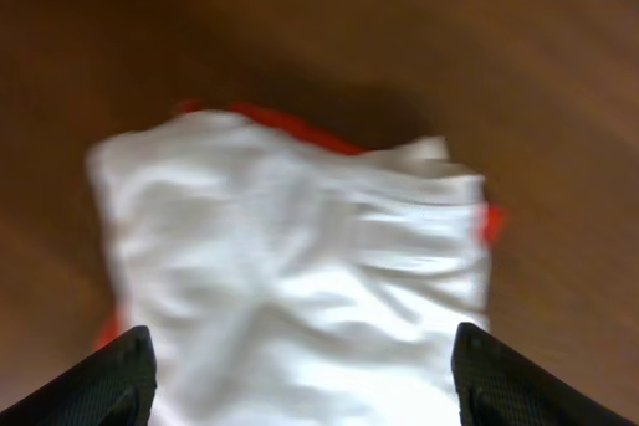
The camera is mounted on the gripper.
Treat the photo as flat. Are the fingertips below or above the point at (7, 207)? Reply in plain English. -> The fingertips appear below the point at (7, 207) in the photo.
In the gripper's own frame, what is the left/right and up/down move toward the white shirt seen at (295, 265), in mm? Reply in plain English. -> To line the gripper up with the white shirt seen at (295, 265) in its own frame, it should move 5 mm to the left and 37 mm down.
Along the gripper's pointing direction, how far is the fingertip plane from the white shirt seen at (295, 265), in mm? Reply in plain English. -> The axial distance from the jaws to the white shirt seen at (295, 265) is 87 mm.
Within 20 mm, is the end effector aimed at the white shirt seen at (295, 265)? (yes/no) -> No
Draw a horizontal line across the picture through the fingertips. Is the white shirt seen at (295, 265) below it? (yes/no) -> No.
